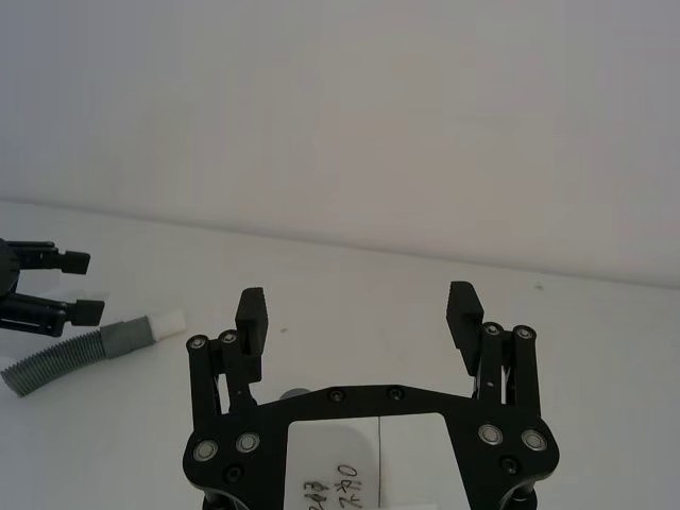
1. Estimate depth: the point at (368, 244). Use cm.
Roughly 51.3 cm.
2. Okay, the point at (191, 106) versus the point at (362, 333): which one's closer to the camera?
The point at (362, 333).
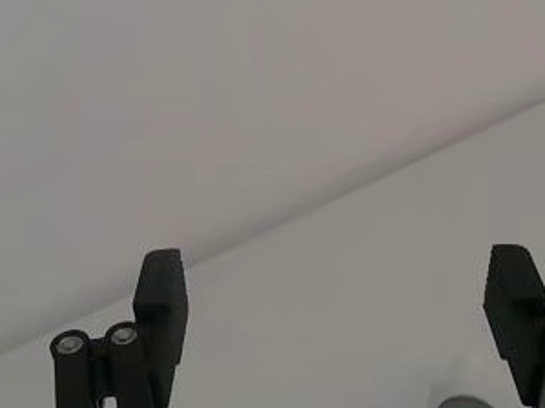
3. Estimate depth: the point at (245, 308). Use cm.
Roughly 37.0 cm.
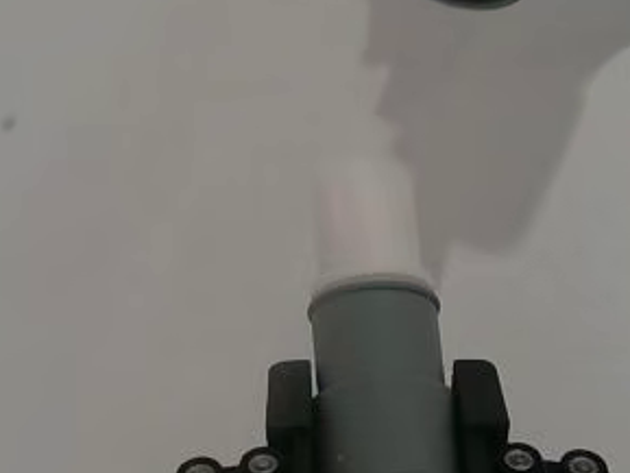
4. Estimate depth: the point at (1, 90). Use cm.
Roughly 31.8 cm.
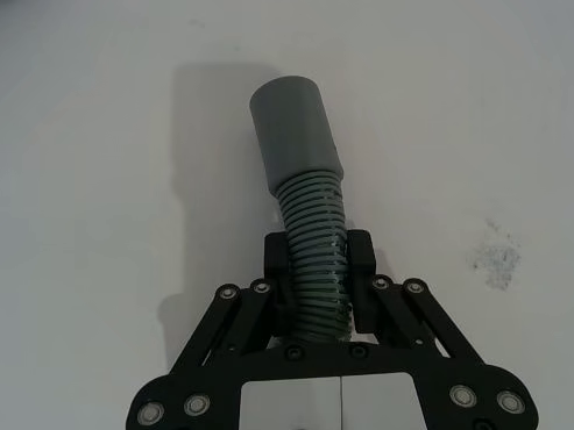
5. Estimate depth: the point at (472, 44). Use cm.
Roughly 21.2 cm.
